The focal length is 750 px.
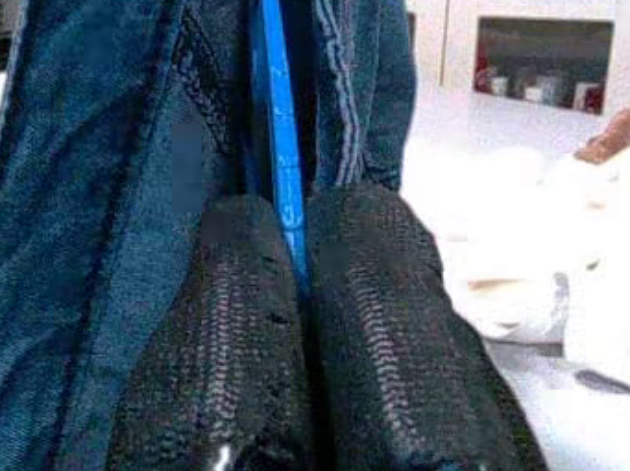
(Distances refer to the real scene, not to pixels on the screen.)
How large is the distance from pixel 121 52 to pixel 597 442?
23.2cm

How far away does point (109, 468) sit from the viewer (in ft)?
0.202

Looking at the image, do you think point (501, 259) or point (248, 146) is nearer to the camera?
point (248, 146)

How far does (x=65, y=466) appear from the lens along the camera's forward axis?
4.91 inches

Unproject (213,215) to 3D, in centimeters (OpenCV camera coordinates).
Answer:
(-1.2, -0.2, 8.7)

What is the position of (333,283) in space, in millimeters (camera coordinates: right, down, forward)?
(2, 5, 77)

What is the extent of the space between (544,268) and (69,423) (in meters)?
0.298

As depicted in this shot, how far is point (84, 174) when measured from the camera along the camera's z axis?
12.6 centimetres

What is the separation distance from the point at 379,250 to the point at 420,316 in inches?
0.45

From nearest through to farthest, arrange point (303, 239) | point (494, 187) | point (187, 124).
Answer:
point (303, 239) → point (187, 124) → point (494, 187)

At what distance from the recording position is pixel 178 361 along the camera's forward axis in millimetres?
64

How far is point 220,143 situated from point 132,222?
0.023 m

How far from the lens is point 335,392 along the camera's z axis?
0.067 metres

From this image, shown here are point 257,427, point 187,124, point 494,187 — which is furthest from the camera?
point 494,187

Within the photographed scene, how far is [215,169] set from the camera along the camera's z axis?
0.139 metres

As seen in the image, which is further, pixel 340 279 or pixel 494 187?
pixel 494 187

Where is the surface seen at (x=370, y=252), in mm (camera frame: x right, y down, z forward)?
(6, 2, 79)

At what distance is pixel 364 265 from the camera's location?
77mm

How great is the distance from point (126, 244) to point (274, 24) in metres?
0.047

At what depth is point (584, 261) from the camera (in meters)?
0.381

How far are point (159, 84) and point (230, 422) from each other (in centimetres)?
8.8

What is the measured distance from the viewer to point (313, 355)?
0.076 metres

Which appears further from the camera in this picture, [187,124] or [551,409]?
[551,409]
